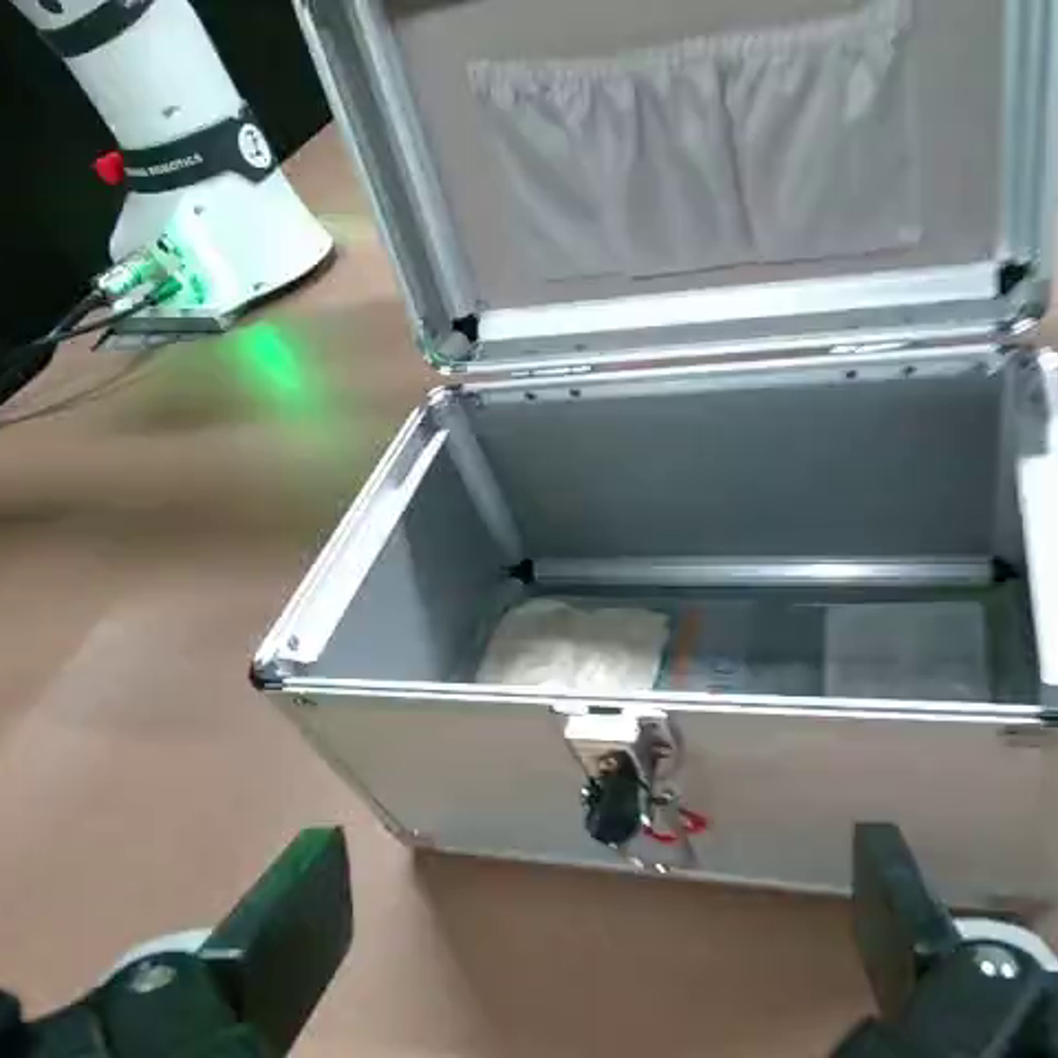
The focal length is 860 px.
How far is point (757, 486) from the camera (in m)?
0.371
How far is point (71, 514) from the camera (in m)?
0.600
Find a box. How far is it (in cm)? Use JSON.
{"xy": [724, 252], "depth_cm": 34.4}
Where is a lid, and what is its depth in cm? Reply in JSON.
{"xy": [605, 177], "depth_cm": 33.5}
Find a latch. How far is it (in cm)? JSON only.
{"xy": [624, 750], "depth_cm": 22.4}
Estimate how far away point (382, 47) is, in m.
0.317
